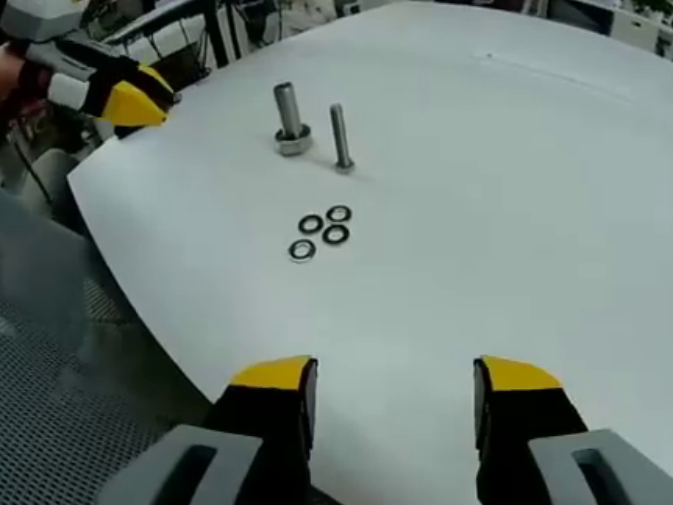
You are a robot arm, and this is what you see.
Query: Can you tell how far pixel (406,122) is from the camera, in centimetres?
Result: 31.8
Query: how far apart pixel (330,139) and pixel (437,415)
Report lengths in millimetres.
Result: 264
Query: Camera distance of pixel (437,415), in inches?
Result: 5.7
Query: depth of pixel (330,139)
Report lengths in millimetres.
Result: 316
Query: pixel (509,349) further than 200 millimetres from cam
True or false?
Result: false
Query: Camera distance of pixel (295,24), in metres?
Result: 1.877
